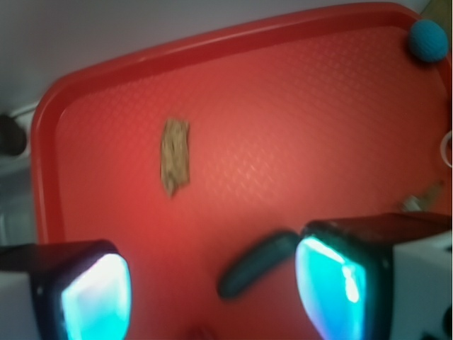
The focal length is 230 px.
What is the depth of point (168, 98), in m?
0.210
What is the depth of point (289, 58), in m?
0.206
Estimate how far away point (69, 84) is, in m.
0.212
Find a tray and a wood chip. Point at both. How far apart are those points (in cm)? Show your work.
Tray: at (49, 142), depth ≈ 21.1 cm
Wood chip: at (175, 156), depth ≈ 19.2 cm
Difference in the image plane ≈ 12.4 cm
Depth difference = 21.1 − 19.2 = 1.9 cm
Straight-line distance = √(difference in the image plane² + depth difference²) = √(12.4² + 1.9²) = 12.5 cm
